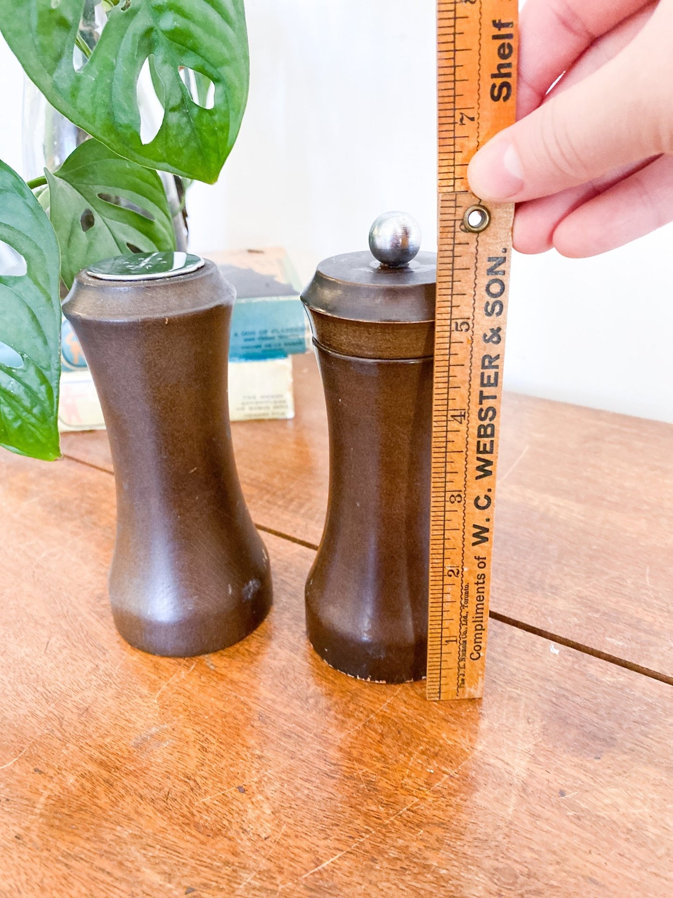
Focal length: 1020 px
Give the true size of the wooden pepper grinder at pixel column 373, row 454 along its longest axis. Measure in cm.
14.6cm.
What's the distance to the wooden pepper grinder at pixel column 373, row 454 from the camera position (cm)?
32.1cm.
